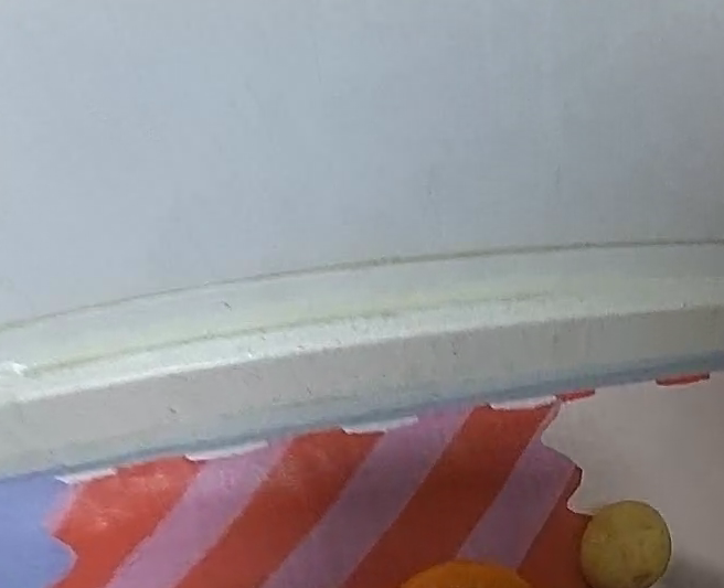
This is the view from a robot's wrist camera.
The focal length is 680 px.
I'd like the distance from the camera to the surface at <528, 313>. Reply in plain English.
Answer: From the lens, the surface at <528, 313> is about 0.229 m away.
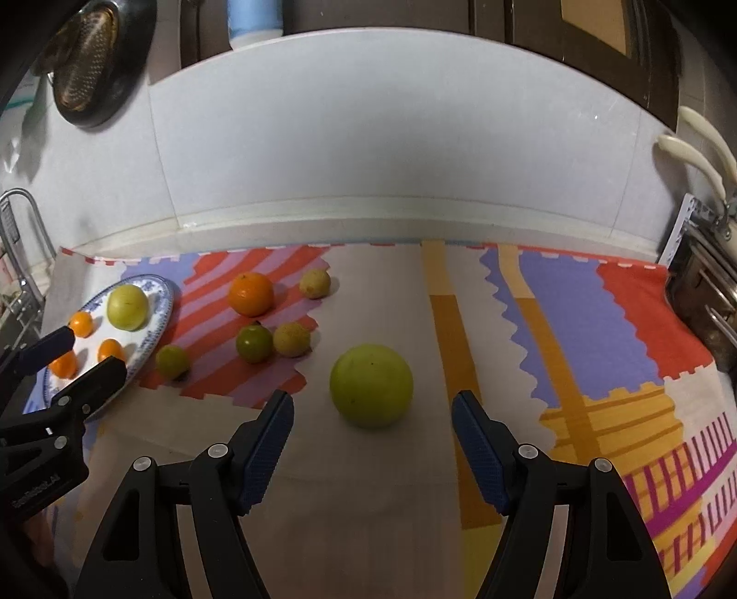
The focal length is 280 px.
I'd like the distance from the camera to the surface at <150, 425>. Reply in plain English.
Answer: From the lens, the surface at <150, 425> is about 0.156 m away.
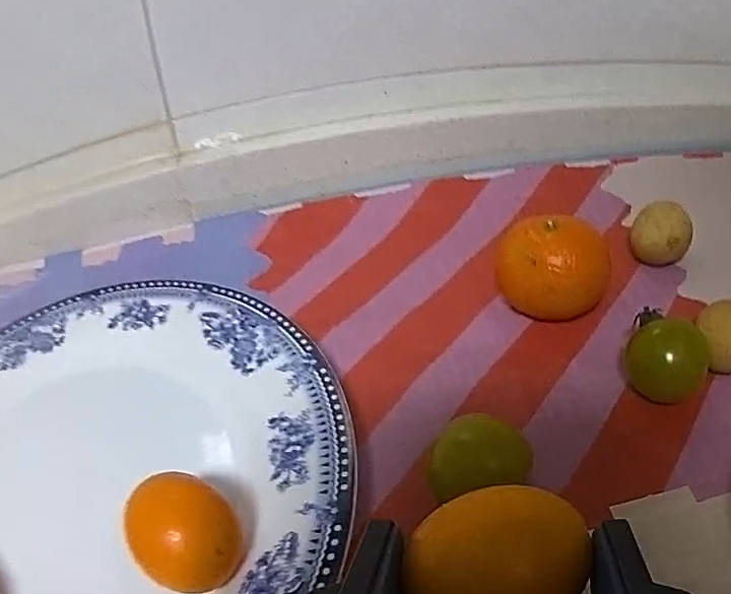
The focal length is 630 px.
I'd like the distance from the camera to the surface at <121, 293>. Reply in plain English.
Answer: From the lens, the surface at <121, 293> is about 0.265 m away.
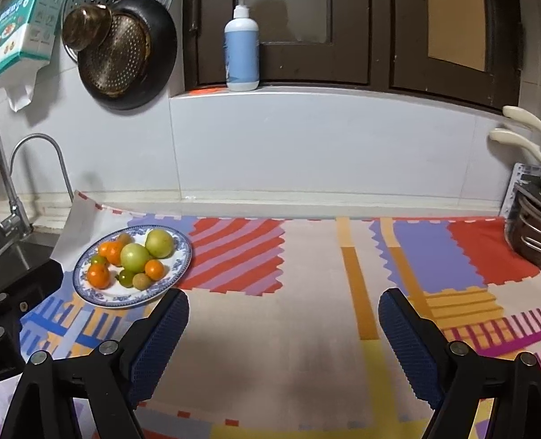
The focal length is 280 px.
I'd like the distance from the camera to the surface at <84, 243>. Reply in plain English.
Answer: From the lens, the surface at <84, 243> is about 0.489 m away.
